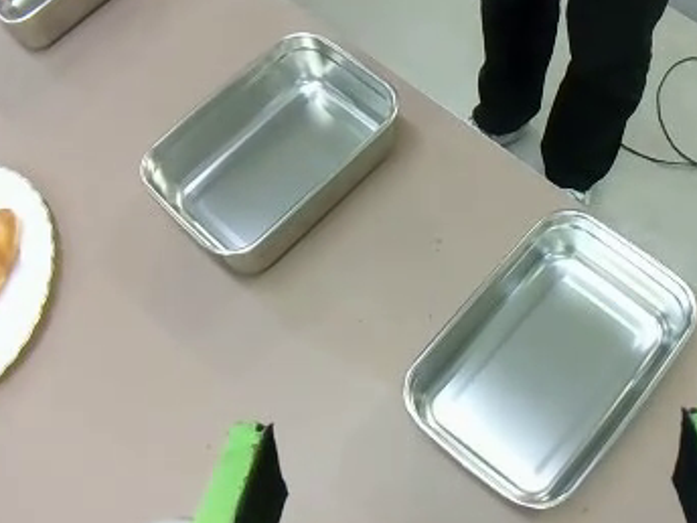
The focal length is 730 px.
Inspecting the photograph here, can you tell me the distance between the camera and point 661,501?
0.444 meters

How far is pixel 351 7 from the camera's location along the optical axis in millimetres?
1875

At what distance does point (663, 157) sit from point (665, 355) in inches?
49.09

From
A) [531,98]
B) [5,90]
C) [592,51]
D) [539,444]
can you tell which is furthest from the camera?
[531,98]

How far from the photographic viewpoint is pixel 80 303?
565 mm

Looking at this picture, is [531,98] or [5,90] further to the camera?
[531,98]

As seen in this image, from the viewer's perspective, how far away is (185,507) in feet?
1.598

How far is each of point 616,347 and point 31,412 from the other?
446 millimetres

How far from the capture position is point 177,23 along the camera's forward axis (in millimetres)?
682

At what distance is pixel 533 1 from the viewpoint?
45.75 inches

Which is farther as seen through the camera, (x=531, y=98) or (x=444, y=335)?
(x=531, y=98)

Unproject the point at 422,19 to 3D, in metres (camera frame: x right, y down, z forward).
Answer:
(0.184, -0.631, 1.826)

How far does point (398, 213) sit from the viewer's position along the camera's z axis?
56.1 cm

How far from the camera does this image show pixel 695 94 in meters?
1.610

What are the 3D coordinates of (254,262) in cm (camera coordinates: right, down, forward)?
(-6.9, 0.1, 53.2)

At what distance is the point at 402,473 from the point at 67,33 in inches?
21.48

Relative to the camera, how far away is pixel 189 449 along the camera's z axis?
1.656 ft

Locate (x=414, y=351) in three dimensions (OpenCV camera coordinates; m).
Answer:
(0.046, 0.064, 0.514)

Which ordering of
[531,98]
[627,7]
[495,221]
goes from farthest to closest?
[531,98] → [627,7] → [495,221]

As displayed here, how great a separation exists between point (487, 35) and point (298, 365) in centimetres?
99.0

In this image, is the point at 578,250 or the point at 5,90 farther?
the point at 5,90

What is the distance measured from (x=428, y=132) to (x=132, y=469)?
1.146 feet

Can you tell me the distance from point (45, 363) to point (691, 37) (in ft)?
5.693
